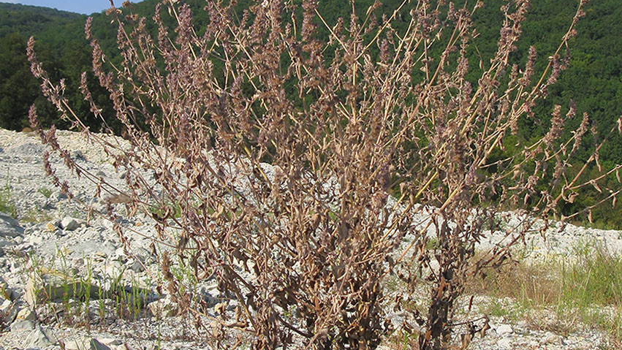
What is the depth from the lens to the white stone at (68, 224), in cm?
663.3
